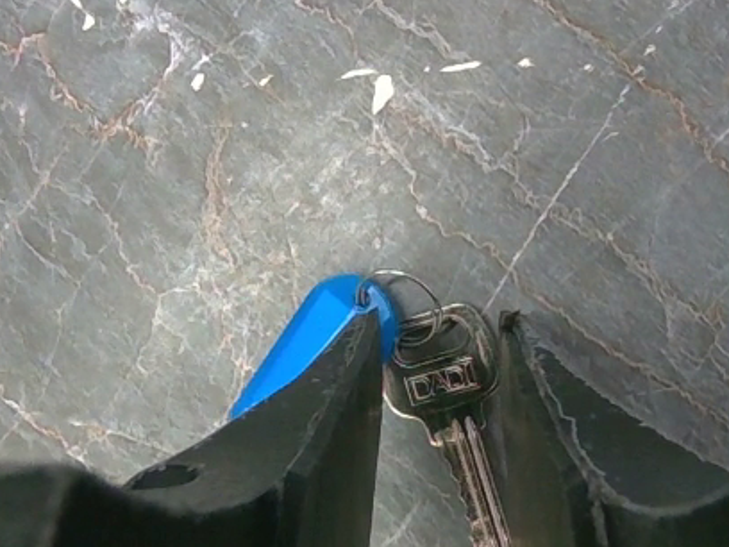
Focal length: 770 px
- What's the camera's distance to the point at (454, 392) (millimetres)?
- 156 mm.
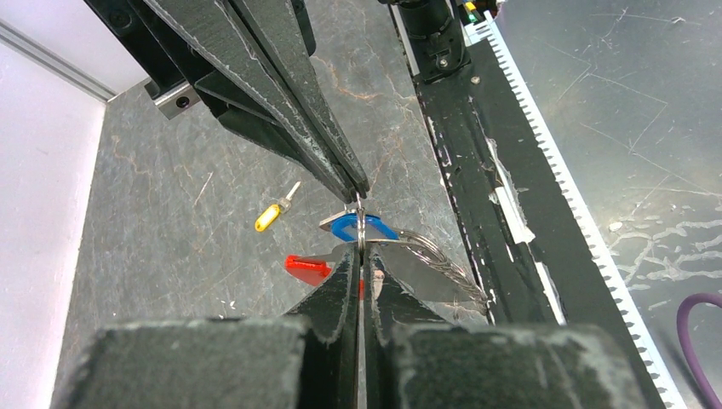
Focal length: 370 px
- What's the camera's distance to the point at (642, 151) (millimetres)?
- 378 mm.
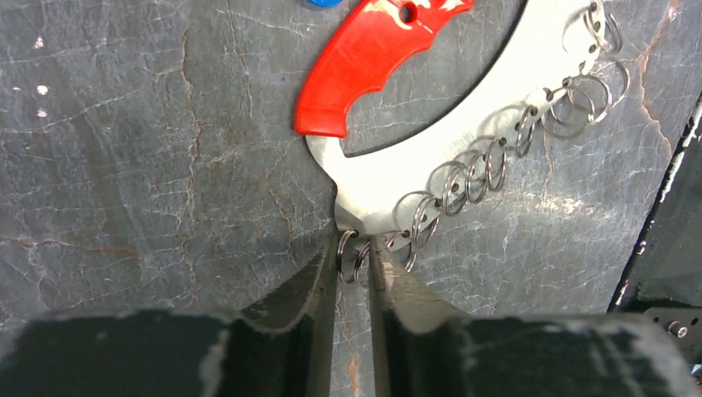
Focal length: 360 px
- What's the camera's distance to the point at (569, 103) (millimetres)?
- 169 mm.
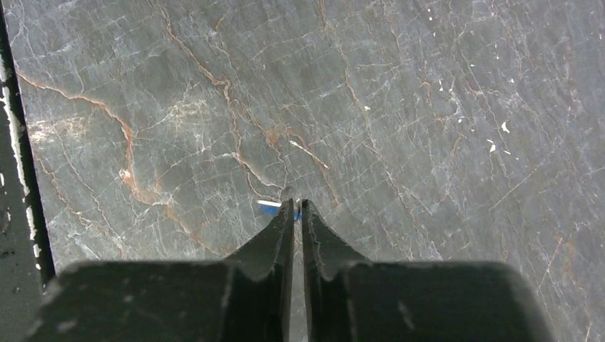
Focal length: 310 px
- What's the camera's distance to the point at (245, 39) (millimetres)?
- 208 mm.
